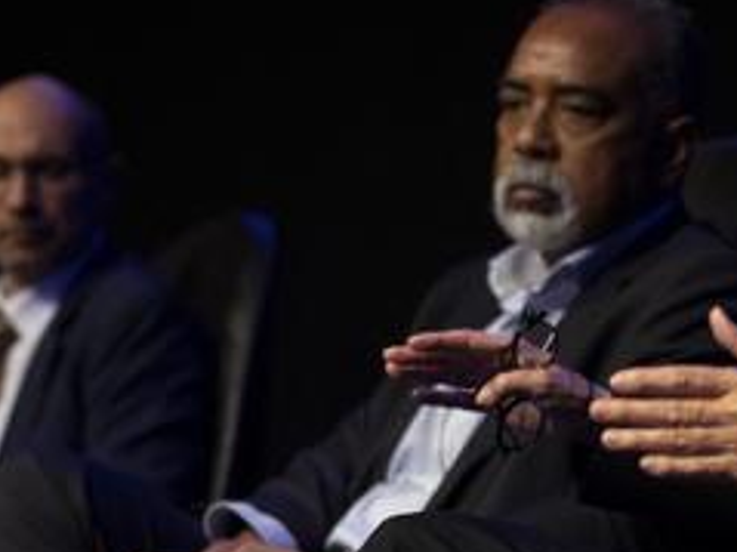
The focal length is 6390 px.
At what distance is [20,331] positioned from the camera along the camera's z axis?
30.9 feet

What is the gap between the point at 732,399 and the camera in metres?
4.72

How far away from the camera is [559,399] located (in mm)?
5628

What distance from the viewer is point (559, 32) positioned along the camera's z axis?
7.64 m

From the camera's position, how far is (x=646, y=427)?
15.6ft

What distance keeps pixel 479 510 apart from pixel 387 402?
2.99 ft

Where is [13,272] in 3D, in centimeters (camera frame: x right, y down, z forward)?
(-53, 0, 952)

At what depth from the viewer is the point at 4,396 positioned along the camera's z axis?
9357 mm

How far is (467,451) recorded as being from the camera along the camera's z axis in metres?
7.17

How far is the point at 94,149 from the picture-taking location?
963 centimetres

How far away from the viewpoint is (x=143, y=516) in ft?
22.9

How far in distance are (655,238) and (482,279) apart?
21.8 inches

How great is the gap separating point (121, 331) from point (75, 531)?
201cm

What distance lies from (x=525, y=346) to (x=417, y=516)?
185 mm

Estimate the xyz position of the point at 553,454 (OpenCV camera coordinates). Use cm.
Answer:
(20, 19, 696)

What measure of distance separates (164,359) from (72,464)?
5.86ft

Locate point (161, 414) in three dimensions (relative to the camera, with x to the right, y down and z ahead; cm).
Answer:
(-28, 19, 865)

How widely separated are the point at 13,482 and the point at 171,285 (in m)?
2.21
